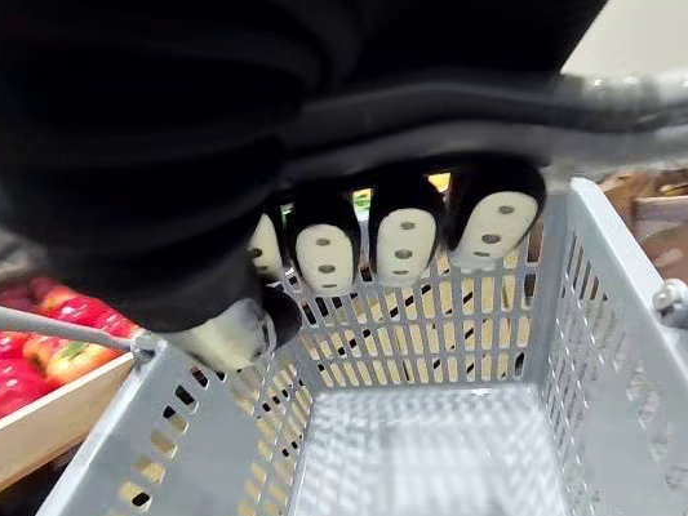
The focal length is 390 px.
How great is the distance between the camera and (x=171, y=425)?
0.203 meters

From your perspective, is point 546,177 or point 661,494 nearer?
point 546,177

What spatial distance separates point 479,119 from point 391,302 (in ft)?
0.938

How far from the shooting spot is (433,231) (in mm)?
86

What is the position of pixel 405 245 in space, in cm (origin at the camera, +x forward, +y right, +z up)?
(9.1, 1.4, 0.3)

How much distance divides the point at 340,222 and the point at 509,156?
1.37 inches

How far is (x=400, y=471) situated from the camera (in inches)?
12.16

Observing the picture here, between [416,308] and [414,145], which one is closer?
[414,145]

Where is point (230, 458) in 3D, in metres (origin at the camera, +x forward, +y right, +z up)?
(0.244, -0.075, -0.132)

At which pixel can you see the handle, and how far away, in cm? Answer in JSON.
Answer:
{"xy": [661, 90], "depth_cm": 6.9}

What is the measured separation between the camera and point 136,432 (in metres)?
0.180

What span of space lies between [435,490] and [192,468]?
0.615 ft

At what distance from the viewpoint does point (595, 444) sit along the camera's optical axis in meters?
0.204

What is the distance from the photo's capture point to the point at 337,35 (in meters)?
0.057

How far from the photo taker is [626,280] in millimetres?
158

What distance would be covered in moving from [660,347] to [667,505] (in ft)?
0.176

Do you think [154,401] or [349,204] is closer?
[349,204]

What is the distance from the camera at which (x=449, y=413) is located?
1.108 feet
